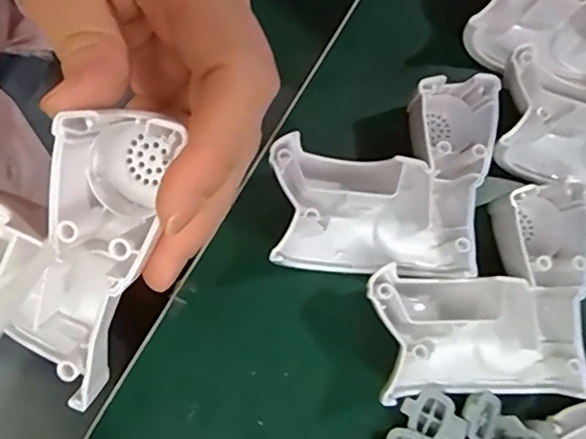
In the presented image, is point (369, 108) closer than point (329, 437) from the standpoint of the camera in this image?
No

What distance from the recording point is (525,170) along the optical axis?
27.9 centimetres

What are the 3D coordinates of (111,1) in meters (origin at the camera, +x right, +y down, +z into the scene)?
(-0.056, -0.067, 0.165)

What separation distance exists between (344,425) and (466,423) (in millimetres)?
52

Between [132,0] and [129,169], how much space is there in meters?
0.053

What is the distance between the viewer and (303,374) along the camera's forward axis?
0.828ft

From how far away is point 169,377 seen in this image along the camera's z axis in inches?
9.82

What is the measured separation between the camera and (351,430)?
0.248 meters

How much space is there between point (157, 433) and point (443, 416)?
12.7 centimetres

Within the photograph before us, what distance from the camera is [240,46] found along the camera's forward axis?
141mm

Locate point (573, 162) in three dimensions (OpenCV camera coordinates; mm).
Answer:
(139, -28, 282)

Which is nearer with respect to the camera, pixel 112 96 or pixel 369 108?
pixel 112 96

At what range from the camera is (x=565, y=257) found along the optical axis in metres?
0.254

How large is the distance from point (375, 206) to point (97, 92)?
0.148 metres

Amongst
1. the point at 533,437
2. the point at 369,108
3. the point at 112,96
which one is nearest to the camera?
the point at 112,96

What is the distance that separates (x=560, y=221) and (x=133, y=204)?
19.8 centimetres

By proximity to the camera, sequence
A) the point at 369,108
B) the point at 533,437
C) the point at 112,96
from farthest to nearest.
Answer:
the point at 369,108, the point at 533,437, the point at 112,96

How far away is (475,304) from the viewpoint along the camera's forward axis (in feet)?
0.830

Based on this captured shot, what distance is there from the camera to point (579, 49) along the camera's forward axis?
291 millimetres

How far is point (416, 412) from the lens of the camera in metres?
0.250

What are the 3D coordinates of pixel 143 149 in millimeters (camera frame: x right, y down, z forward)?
(-49, -23, 179)

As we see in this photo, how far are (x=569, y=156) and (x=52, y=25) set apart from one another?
243 millimetres

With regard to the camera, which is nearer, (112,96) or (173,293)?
(112,96)
